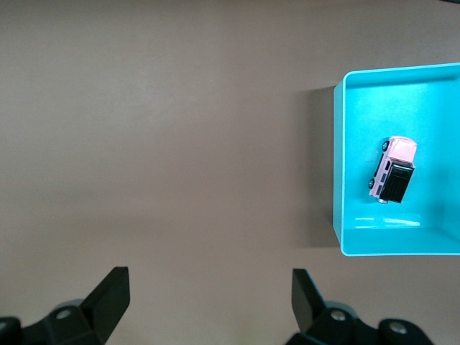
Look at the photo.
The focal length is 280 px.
Prompt: The turquoise bin @ (x=411, y=102) is the goal: which vertical direction on screen gets the pink jeep toy there?
Response: up

Prompt: In which direction, left or right, would the turquoise bin @ (x=411, y=102) need to slide to be horizontally centred in this wrist-camera image?
Response: left

